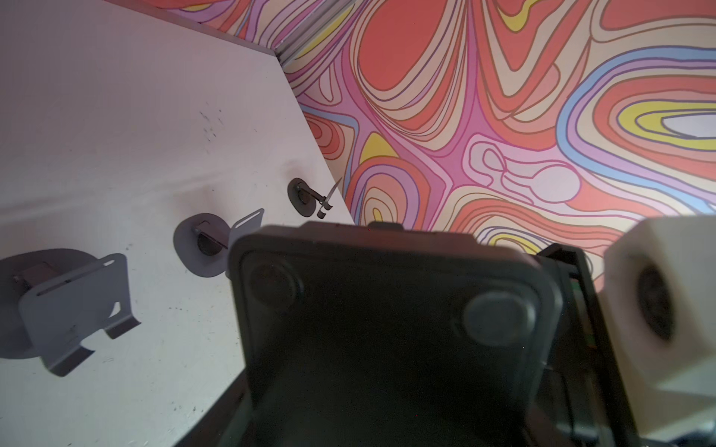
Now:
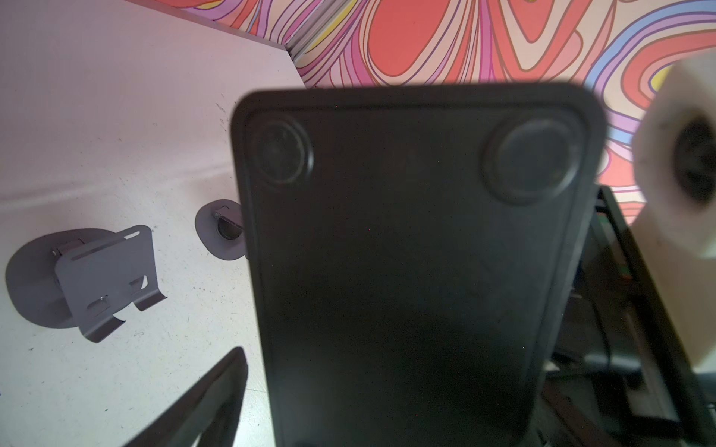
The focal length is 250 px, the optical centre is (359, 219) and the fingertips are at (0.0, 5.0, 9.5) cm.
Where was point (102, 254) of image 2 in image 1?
[72, 286]
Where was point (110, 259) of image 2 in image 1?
[81, 290]
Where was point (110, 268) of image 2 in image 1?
[80, 298]
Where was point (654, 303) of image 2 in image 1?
[615, 379]
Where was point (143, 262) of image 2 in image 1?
[116, 290]
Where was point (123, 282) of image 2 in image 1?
[94, 312]
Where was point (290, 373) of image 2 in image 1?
out of view
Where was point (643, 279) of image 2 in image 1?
[607, 354]
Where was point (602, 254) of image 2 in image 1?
[573, 325]
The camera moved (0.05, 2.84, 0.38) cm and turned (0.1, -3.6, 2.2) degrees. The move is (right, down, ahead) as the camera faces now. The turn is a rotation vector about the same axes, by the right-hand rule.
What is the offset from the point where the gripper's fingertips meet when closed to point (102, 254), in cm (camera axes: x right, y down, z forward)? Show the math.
Match in image 1: (72, 286)
Lens distortion: small
Without the rotation = (72, 286) rotated by (-0.1, 3.6, -2.2) degrees = (108, 292)
Disparity in y = 292 − 254 = 38 px
Pixels from centre = 292 − 219 = 73 px
Depth = (focal length × move down − pixels from centre × move ahead) ÷ disparity = (250 × 2.84 − 73 × 0.38) ÷ 38 = (710 − 27.74) ÷ 38 = 682.26 ÷ 38 = 18.0 cm
Right of the camera ≈ -18.5 cm
Down from the camera ≈ 2.3 cm
Offset = (right, down, depth) − fingertips = (-18.5, 2.3, 18.0) − (0.0, 5.0, 9.5) = (-18.5, -2.7, 8.5) cm
Would the fingertips close on that exact spot? no
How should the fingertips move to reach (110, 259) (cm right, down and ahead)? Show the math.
Match in image 1: (81, 290)
Lens distortion: small
Without the rotation = (81, 290) rotated by (-0.1, 3.6, -2.2) degrees = (116, 296)
Disparity in y = 296 − 259 = 37 px
Pixels from centre = 296 − 219 = 77 px
Depth = (focal length × move down − pixels from centre × move ahead) ÷ disparity = (250 × 2.84 − 77 × 0.38) ÷ 37 = (710 − 29.26) ÷ 37 = 680.74 ÷ 37 = 18.4 cm
Right of the camera = (x − centre x) × depth ÷ focal length = (110 − 359) × 18.4 ÷ 250 = -18.3 cm
Down from the camera = (y − centre y) × depth ÷ focal length = (259 − 219) × 18.4 ÷ 250 = 2.9 cm
Offset = (right, down, depth) − fingertips = (-18.3, 2.9, 18.4) − (0.0, 5.0, 9.5) = (-18.3, -2.1, 8.9) cm
Would the fingertips close on that exact spot? no
